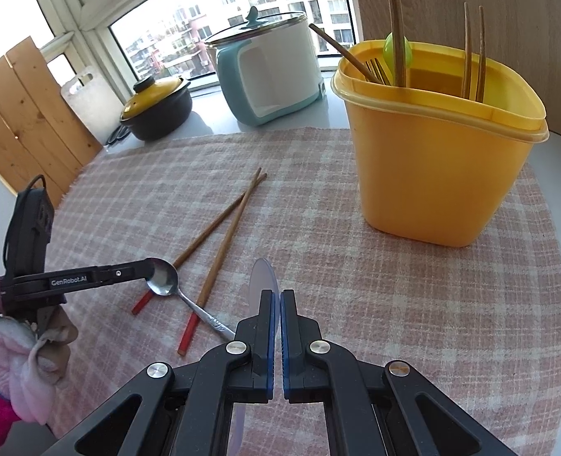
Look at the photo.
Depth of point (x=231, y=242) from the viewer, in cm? 25.4
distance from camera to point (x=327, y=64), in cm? 44.2
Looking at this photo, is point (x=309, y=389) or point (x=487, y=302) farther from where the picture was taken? point (x=487, y=302)
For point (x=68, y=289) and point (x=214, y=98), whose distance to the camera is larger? point (x=214, y=98)
